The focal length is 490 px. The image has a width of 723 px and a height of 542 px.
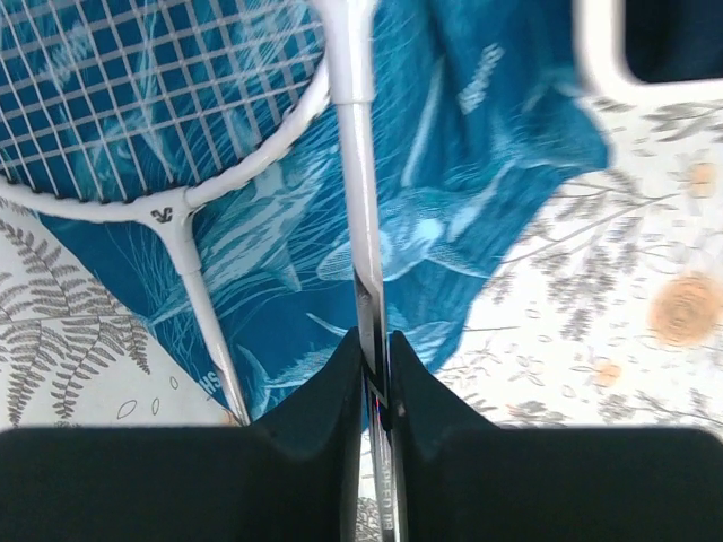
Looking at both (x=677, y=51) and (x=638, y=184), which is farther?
(x=638, y=184)

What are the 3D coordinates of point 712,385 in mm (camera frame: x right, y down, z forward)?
(194, 64, 256)

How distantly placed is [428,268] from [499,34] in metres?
0.10

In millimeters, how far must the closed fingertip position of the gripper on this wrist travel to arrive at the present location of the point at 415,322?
67

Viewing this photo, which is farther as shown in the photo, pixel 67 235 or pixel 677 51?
pixel 67 235

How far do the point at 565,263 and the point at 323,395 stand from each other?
0.592ft

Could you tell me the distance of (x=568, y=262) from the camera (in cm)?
23.4

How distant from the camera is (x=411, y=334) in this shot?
8.39 inches

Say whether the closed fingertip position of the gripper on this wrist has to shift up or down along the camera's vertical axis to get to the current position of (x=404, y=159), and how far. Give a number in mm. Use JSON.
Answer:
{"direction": "up", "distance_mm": 62}

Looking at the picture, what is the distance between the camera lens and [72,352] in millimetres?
227

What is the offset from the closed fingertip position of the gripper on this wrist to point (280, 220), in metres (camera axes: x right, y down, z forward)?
(-0.035, -0.039, 0.032)

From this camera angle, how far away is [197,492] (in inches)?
1.25

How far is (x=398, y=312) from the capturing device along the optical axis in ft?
0.68

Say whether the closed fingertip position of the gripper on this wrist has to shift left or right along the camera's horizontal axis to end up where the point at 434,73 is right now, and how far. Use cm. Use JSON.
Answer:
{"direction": "right", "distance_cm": 2.1}

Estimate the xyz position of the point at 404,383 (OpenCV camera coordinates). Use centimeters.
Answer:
(0.9, 2.3, 9.9)

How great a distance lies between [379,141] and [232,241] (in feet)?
0.22

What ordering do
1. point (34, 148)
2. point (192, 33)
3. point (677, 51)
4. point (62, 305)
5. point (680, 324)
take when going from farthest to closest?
point (680, 324) > point (62, 305) > point (34, 148) > point (192, 33) > point (677, 51)

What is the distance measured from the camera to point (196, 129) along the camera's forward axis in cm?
17.0

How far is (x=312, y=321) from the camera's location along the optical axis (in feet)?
0.67

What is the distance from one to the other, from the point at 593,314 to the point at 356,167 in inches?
7.20

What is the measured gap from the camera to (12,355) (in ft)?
0.74

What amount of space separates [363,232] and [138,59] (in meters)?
0.11

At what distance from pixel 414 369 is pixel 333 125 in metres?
0.10

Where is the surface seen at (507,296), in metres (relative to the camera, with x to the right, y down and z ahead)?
(0.072, 0.013, 0.236)

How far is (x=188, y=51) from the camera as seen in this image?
0.530ft

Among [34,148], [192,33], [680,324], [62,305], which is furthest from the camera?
[680,324]

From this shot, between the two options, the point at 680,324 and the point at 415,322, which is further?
the point at 680,324
